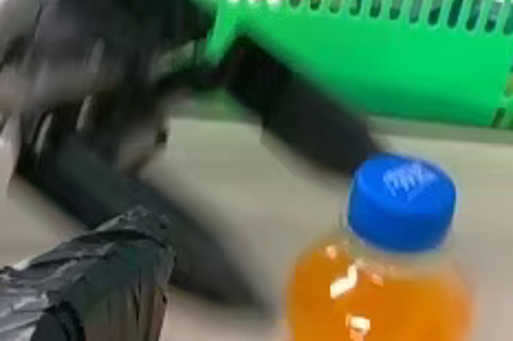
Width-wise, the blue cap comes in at 2.9 cm.
